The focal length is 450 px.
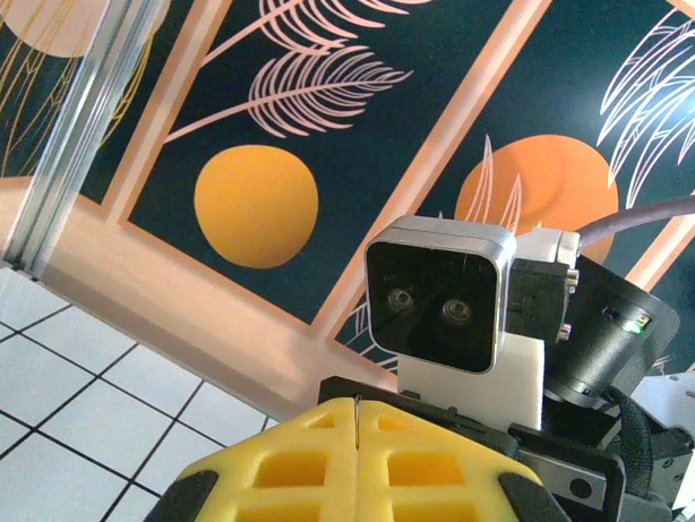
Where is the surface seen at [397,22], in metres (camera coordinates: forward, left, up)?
(0.572, -0.065, 0.307)

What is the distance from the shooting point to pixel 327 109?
60.2 cm

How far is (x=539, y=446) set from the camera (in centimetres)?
14.2

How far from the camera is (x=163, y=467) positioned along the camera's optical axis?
0.449 m

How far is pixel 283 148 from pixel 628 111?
463 mm

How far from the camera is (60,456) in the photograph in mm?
400

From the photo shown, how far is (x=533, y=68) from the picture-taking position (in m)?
0.578

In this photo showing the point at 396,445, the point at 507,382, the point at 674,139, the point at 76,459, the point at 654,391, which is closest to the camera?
the point at 396,445

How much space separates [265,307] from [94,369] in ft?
0.783

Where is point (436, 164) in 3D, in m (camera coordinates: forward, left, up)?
(0.613, -0.122, 0.132)

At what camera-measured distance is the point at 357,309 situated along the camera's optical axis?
2.194 feet

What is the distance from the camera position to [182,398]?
0.553 metres

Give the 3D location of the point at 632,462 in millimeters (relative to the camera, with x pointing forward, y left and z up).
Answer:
(211, -135, -96)

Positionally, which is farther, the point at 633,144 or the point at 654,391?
the point at 633,144

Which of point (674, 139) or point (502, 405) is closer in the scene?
point (502, 405)

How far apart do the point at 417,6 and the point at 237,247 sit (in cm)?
40.3

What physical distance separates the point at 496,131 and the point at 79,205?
1.960ft

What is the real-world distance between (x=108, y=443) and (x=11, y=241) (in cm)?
36.6

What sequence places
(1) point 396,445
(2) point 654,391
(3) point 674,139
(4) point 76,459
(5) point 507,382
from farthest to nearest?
(3) point 674,139 > (4) point 76,459 > (2) point 654,391 > (5) point 507,382 > (1) point 396,445

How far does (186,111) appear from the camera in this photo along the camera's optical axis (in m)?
0.609

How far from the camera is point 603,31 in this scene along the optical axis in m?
0.564

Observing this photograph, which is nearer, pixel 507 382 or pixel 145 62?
pixel 507 382

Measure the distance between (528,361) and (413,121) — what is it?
51.3 centimetres
